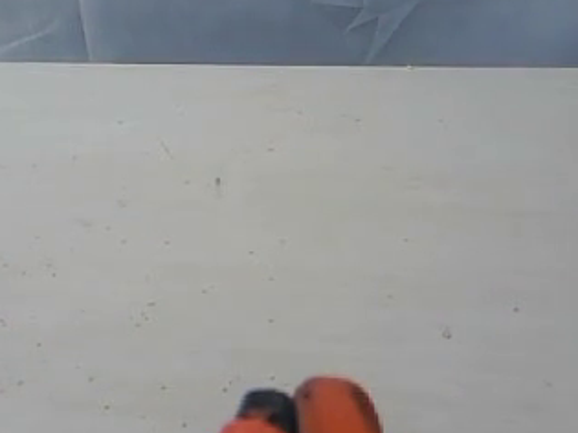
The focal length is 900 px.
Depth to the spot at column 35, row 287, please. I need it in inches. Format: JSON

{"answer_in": 17.8}

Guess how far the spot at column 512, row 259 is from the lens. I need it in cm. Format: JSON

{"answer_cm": 47.2}

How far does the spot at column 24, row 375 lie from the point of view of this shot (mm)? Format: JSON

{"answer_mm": 398}

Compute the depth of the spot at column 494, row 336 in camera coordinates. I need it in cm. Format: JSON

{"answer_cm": 41.9}

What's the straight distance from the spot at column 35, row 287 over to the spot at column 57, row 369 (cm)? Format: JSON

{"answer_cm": 6.6}

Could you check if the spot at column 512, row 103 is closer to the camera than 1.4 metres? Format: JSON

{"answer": true}

